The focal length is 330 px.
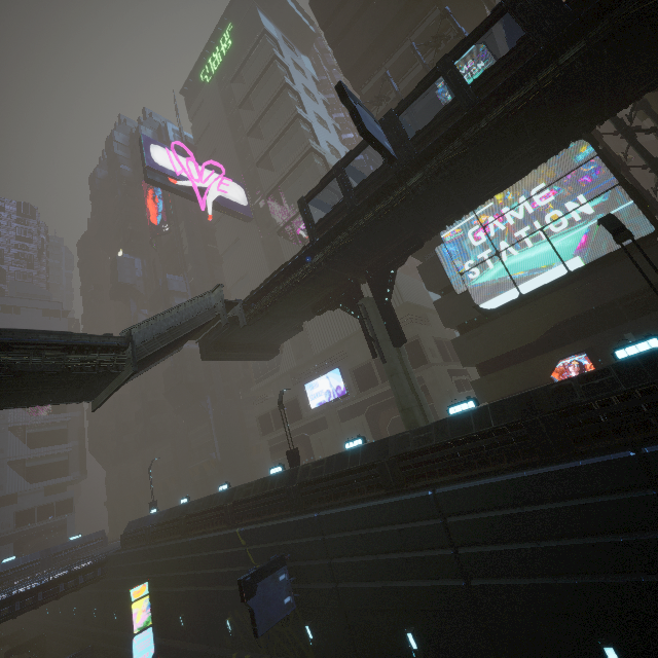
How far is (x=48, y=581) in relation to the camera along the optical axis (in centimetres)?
2675

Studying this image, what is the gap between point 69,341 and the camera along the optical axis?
1264 centimetres

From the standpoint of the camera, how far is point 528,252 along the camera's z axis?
19.6 meters

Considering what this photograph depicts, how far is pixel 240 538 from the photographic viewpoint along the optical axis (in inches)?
722

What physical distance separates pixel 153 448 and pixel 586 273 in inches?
2543

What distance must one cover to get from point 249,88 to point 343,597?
5942cm

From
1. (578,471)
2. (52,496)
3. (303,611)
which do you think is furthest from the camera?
(52,496)

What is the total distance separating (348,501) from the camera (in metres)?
14.5

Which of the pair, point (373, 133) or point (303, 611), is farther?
point (303, 611)

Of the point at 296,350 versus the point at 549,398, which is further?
the point at 296,350

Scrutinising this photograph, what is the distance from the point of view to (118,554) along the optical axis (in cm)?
2855

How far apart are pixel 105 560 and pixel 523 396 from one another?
37565 millimetres

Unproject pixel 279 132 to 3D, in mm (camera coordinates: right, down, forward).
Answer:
(-6555, -25882, 43250)

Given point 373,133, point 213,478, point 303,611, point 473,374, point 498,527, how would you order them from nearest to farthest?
point 498,527 < point 373,133 < point 303,611 < point 473,374 < point 213,478

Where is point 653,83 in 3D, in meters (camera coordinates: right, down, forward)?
(12.41, -9.38, 12.59)

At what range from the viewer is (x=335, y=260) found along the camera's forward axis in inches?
681

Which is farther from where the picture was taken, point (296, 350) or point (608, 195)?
point (296, 350)

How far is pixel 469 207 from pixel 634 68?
691 centimetres

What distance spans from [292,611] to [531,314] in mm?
20286

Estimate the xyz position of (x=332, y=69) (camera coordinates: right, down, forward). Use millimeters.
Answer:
(807, -58243, 73812)

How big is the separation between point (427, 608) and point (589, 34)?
19.8m

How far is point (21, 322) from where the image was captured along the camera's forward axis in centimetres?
6675

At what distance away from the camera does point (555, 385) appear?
34.9ft
